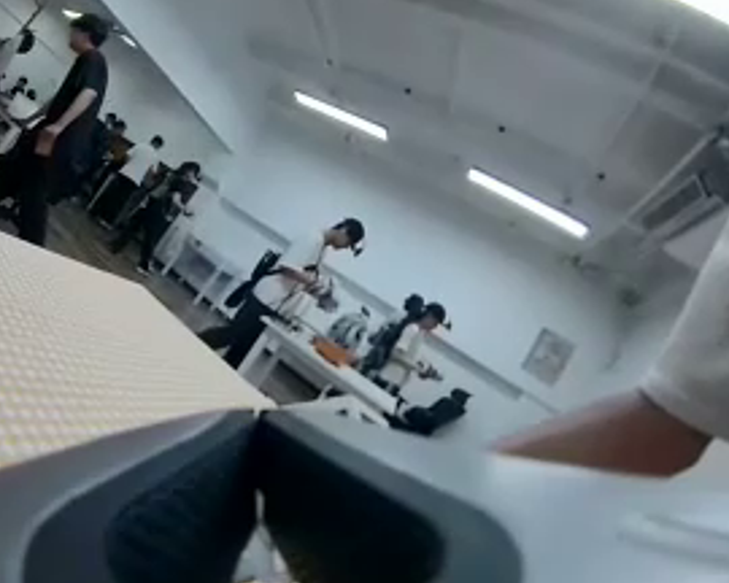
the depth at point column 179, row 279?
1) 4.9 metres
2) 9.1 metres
1
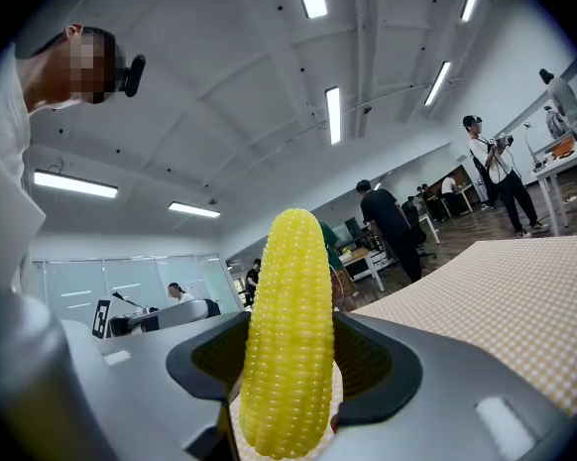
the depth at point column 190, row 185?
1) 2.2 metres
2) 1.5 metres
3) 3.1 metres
3
